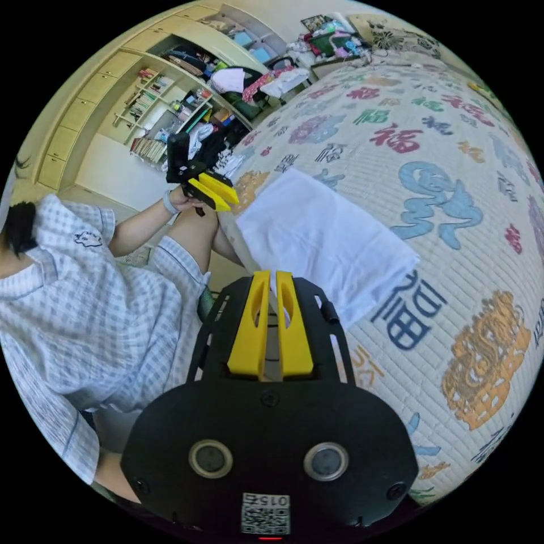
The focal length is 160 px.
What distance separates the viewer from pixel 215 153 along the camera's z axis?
57.6cm

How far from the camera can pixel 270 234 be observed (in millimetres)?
375

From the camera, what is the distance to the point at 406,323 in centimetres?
16.7

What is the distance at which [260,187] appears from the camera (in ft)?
1.51

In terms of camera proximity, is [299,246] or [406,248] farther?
[299,246]

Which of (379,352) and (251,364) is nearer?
(251,364)

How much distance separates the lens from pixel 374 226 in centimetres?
22.8

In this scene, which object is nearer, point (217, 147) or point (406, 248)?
point (406, 248)

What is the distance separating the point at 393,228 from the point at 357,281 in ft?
0.35

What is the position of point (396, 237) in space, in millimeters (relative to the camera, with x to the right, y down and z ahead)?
(199, -62, 202)

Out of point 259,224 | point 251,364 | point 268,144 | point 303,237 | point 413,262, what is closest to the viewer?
point 251,364

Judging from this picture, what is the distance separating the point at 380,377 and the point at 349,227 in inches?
9.70

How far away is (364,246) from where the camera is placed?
0.23m

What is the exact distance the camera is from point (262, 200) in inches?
17.07

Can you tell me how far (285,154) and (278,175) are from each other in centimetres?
10.6

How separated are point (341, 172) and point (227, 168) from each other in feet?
1.86

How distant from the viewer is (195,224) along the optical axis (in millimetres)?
569

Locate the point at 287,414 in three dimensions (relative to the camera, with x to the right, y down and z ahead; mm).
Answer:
(5, 44, 40)

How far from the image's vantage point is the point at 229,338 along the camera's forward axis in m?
0.07

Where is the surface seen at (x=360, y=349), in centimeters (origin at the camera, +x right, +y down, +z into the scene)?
(13.2, 10.8, 20.0)

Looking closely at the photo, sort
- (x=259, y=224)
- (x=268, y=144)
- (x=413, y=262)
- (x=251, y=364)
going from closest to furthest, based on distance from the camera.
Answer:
(x=251, y=364) < (x=413, y=262) < (x=259, y=224) < (x=268, y=144)

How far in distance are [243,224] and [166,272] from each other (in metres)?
0.29

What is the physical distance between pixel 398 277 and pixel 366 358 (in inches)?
4.95
